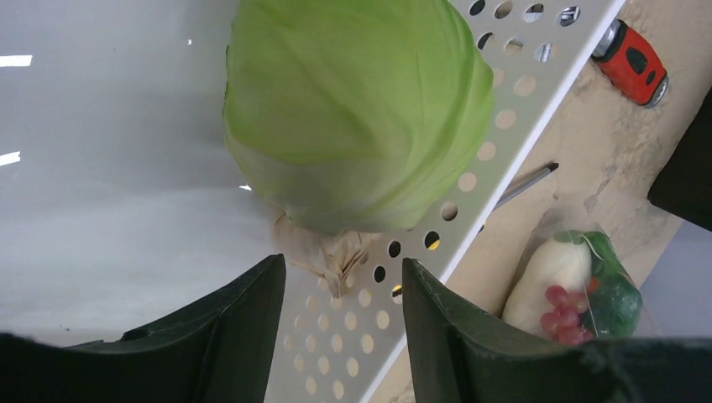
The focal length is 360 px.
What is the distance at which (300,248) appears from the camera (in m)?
0.17

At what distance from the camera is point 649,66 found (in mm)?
295

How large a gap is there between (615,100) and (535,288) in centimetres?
18.5

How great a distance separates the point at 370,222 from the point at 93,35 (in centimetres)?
11.7

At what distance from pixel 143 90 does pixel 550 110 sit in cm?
15.8

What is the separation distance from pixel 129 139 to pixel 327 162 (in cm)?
9.7

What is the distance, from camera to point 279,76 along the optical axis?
3.71 inches

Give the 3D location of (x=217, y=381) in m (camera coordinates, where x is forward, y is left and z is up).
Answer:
(0.076, 0.030, -0.038)

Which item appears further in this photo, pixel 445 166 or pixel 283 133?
pixel 445 166

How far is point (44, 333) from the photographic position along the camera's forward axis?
16.4 cm

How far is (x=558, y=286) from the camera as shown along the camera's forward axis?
323 millimetres

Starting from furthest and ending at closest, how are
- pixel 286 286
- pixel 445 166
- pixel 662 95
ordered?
pixel 662 95 > pixel 286 286 > pixel 445 166

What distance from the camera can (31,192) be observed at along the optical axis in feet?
0.45

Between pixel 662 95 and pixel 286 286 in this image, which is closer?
pixel 286 286

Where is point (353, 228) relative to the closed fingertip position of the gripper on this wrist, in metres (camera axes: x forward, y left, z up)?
(-0.021, -0.005, 0.015)

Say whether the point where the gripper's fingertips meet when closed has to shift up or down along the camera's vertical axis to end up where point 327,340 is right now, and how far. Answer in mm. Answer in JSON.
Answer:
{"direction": "down", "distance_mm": 50}

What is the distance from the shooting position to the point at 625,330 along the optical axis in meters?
0.30

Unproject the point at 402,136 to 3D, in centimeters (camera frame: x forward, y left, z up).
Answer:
(10.4, -1.2, 1.9)

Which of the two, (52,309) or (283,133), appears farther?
(52,309)

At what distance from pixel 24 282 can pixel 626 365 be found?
0.667 ft

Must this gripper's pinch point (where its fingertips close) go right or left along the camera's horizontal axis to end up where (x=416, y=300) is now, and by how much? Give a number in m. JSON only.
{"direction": "right", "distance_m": 0.024}

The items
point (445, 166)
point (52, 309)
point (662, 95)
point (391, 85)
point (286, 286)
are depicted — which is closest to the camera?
point (391, 85)

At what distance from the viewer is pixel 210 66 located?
0.15 metres

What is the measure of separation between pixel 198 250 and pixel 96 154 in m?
0.06

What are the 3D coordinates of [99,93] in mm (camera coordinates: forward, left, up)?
(134, 98, 41)

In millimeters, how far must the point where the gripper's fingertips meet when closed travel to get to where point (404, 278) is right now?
27

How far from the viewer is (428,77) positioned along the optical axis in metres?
0.10
